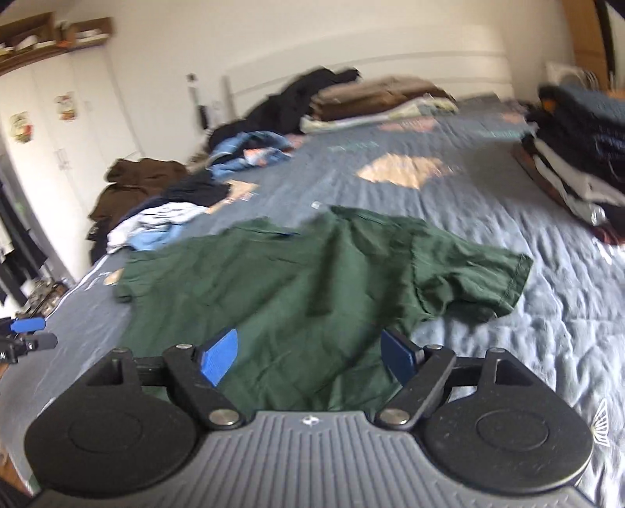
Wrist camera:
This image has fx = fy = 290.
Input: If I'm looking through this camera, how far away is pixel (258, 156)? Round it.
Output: 99cm
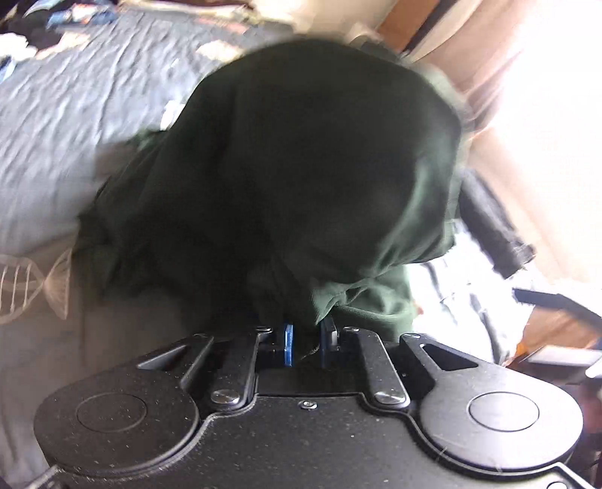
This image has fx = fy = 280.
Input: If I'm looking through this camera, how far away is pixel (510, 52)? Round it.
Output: 97cm
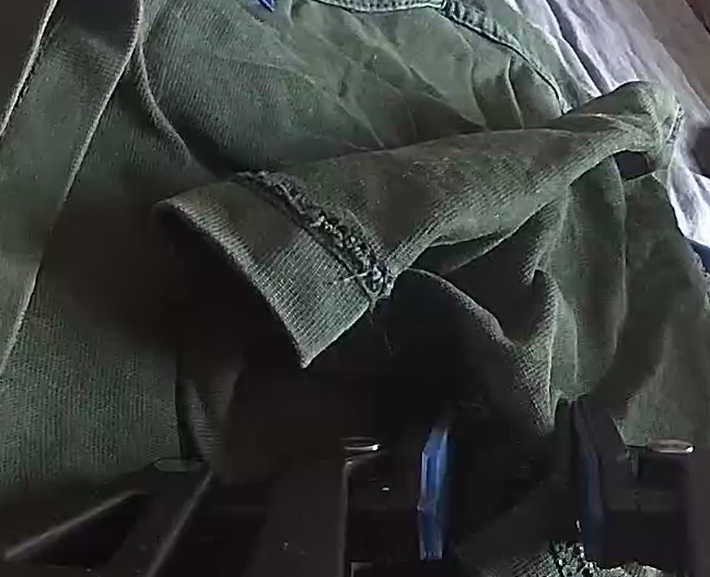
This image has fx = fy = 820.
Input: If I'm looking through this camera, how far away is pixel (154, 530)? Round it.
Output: 9cm
